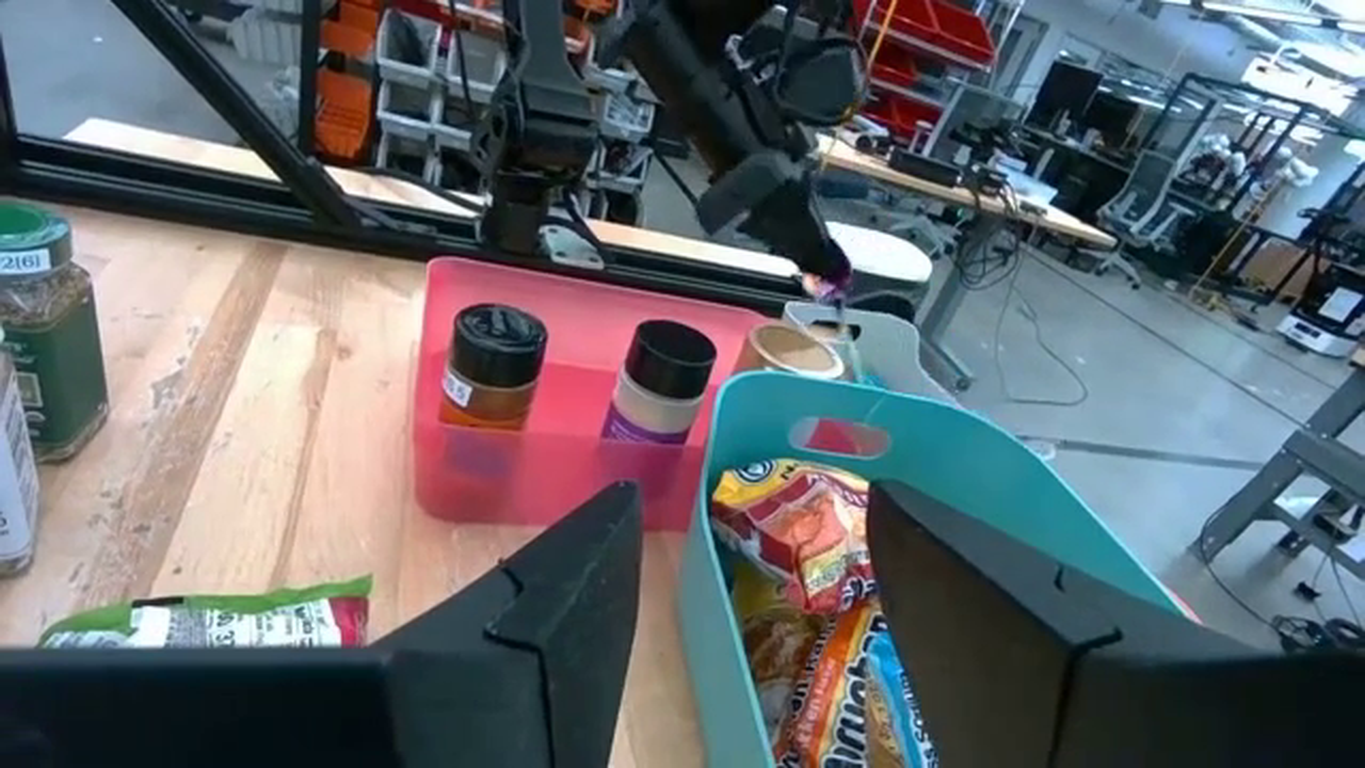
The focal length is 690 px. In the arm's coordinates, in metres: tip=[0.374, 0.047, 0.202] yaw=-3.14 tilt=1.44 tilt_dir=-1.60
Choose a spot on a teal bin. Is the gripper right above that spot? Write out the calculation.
Teal bin: at (999, 474)
Spot straight below the gripper: below the image
Error right in the image ~ 0.189 m
Error up in the image ~ 0.215 m
Image right, in the arm's axes = (cos(yaw), sin(yaw)) = (cos(-3.14), sin(-3.14)) = (-1.000, -0.002)
Image up, in the arm's axes = (-sin(yaw), cos(yaw)) = (0.002, -1.000)
Move = error right * image right + error up * image up = 0.189 * (-1.000, -0.002) + 0.215 * (0.002, -1.000) = (-0.189, -0.215) m
Target = tip + move = (0.374, 0.047) + (-0.189, -0.215) = (0.185, -0.168) m
Length of the move = sqrt((-0.189)**2 + (-0.215)**2) = 0.286 m
Lined up (within 0.02 m)? 0.286 >= 0.02, so no
